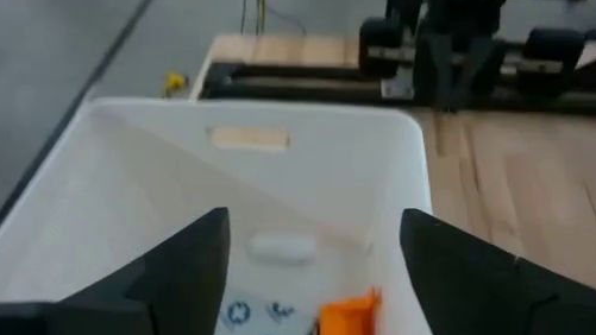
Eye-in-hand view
Input: Between the spot at pixel (494, 317) and the spot at pixel (431, 134), which is at greater depth?
[1] the spot at pixel (494, 317) [2] the spot at pixel (431, 134)
Output: [2]
Input: Between the spot at pixel (175, 134) and the spot at pixel (181, 267), which is at greater depth?
[1] the spot at pixel (181, 267) [2] the spot at pixel (175, 134)
Output: [2]
Input: Between the spot at pixel (213, 227) and the spot at pixel (120, 273), which is at greater depth?
[1] the spot at pixel (120, 273) [2] the spot at pixel (213, 227)
Output: [2]
Input: Depth of the spot at pixel (455, 195) from the viewer?
[1] 26.5 cm [2] 57.2 cm [3] 12.3 cm
Output: [2]
